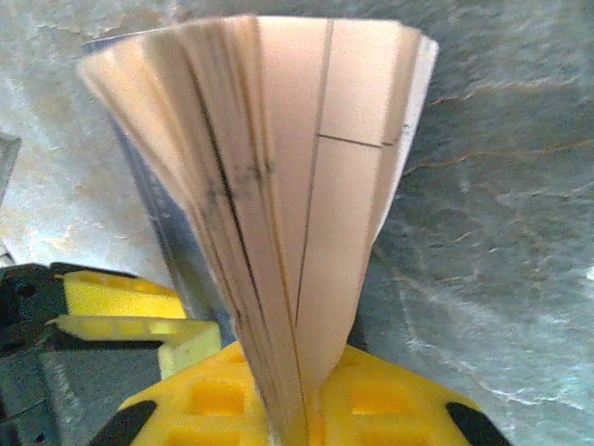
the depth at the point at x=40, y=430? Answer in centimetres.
11.9
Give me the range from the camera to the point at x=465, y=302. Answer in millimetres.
94
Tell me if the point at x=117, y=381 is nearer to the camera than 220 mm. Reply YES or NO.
YES.
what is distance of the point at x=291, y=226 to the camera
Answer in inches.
2.6
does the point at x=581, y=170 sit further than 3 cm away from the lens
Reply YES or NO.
YES.
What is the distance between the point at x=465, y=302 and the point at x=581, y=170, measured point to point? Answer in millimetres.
42
